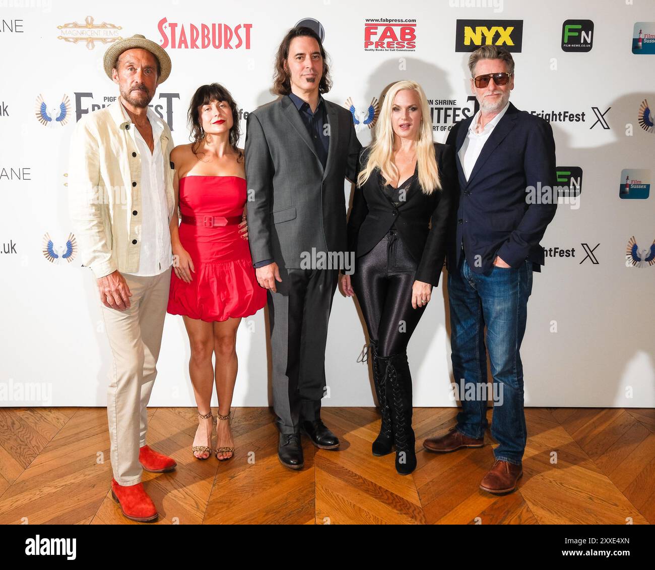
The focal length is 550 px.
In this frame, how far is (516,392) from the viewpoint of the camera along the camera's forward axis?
109 inches

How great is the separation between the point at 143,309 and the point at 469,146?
1833 mm

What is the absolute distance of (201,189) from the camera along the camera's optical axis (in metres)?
2.78

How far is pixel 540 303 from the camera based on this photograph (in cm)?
369

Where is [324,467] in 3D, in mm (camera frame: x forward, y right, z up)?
(2938, -18, -977)

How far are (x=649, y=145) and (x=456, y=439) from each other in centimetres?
223

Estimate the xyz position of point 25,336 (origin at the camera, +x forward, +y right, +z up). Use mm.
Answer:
(3680, -2021, -343)

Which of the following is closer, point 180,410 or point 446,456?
point 446,456

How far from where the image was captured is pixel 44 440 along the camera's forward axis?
10.7 feet

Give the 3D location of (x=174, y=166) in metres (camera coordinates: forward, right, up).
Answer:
(2.83, -0.79, 0.61)

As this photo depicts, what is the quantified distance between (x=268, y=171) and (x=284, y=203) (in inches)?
7.0

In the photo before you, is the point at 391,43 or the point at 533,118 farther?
the point at 391,43

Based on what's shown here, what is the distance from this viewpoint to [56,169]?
3.50m

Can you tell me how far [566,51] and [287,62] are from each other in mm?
1808

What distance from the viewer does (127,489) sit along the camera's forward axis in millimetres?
2525

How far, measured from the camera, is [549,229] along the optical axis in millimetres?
3600

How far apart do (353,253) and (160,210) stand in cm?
101

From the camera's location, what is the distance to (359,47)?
3410 millimetres

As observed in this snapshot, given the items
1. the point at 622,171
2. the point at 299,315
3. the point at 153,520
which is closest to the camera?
the point at 153,520

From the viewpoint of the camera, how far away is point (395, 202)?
9.02 feet

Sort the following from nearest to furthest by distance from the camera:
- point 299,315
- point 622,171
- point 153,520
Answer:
point 153,520
point 299,315
point 622,171

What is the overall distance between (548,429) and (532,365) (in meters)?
0.46

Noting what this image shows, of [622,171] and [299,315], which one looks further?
[622,171]
